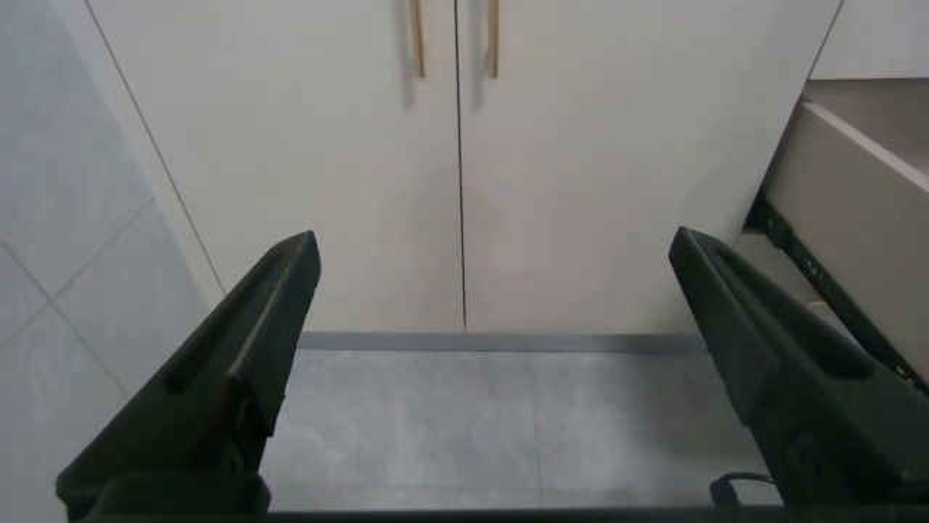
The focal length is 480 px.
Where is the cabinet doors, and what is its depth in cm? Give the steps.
Location: (465, 146)
Opposite edges: (462, 167), (767, 167)
Size in pixels = 767 − 462 = 305 px
Actual size ≈ 40.5 cm
Distance from the camera = focal length × actual size ÷ size in pixels = 480 × 40.5 ÷ 305 = 63.7 cm
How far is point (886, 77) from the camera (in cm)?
55.5
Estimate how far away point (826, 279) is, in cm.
55.2
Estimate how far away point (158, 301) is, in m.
0.694
